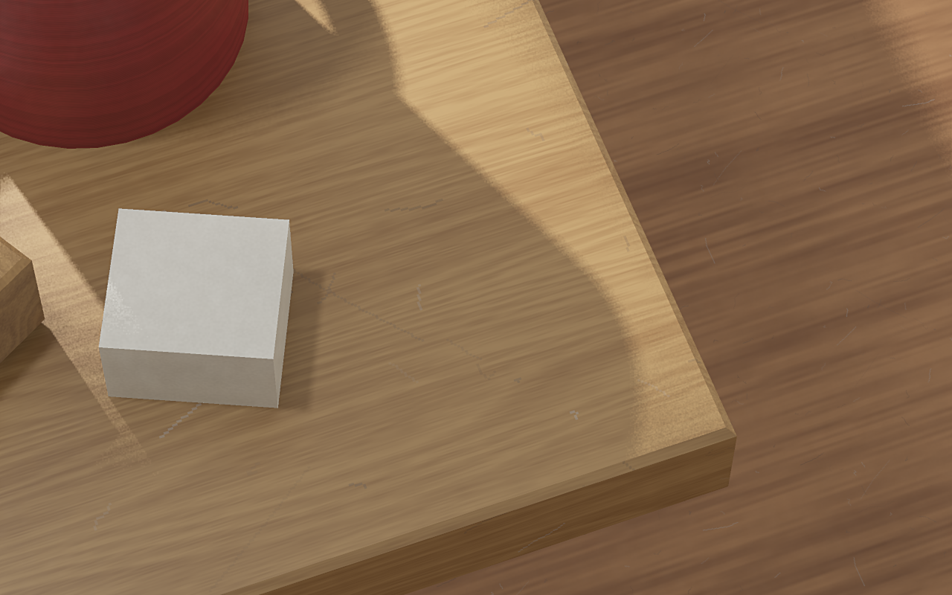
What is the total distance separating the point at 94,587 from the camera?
0.707 metres

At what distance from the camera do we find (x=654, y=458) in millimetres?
725

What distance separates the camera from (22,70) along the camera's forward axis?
0.733 meters

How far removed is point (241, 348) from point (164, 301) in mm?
21

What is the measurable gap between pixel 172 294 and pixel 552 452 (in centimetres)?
9.1

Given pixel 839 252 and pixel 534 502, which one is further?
pixel 839 252

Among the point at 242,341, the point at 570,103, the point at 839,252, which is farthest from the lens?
the point at 839,252

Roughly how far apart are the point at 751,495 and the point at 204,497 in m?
0.735

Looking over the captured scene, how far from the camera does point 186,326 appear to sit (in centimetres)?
71.2

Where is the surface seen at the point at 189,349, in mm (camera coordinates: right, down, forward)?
(-62, 11, 709)

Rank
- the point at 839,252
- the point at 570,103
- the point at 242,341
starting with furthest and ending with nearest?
the point at 839,252 → the point at 570,103 → the point at 242,341

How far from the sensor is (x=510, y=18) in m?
0.779

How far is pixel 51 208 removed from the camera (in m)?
0.753

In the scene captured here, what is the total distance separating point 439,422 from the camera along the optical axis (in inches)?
28.63

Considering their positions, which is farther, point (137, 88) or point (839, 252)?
point (839, 252)

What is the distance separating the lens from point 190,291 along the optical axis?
2.349ft

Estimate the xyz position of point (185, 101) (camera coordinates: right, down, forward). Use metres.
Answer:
(-0.067, -0.046, 0.760)

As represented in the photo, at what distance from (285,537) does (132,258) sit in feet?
0.230

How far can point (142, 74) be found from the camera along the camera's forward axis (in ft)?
2.428

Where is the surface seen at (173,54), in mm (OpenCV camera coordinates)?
(-68, -55, 741)

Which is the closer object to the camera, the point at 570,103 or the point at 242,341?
the point at 242,341

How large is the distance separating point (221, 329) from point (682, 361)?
105 mm
